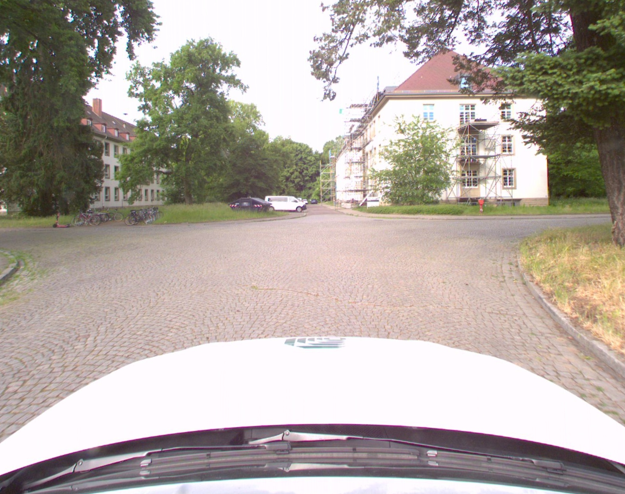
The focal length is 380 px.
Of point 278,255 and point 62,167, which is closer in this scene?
point 278,255

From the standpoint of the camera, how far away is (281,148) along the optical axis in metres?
74.2

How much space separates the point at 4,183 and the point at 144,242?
72.3ft

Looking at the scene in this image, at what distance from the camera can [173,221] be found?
27023mm

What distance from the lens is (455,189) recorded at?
3938cm

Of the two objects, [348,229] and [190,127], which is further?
[190,127]

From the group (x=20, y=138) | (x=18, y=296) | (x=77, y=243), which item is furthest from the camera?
(x=20, y=138)

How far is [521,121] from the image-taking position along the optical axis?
9330mm

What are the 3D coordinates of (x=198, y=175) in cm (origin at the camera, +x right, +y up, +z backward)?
(-1402, 877, -4559)

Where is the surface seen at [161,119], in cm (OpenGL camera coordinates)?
(-1855, 1541, -4445)

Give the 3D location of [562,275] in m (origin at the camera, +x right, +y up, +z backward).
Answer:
(3.87, -0.41, -6.02)

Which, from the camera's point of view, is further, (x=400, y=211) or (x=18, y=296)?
(x=400, y=211)

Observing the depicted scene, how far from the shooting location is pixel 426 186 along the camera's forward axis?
33.9 metres

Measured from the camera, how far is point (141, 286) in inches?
271

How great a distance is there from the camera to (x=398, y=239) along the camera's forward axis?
44.6ft

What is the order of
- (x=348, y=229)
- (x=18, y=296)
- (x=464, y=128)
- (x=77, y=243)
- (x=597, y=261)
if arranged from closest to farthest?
(x=597, y=261) < (x=18, y=296) < (x=77, y=243) < (x=348, y=229) < (x=464, y=128)

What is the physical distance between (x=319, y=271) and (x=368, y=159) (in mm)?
47891

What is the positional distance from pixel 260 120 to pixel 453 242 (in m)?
65.9

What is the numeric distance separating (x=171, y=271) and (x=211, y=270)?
85 cm

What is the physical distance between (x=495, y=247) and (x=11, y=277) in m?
12.6

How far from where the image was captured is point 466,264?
8.81 metres

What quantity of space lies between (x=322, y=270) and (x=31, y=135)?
31.6 m

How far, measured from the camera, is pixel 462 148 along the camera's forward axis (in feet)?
116
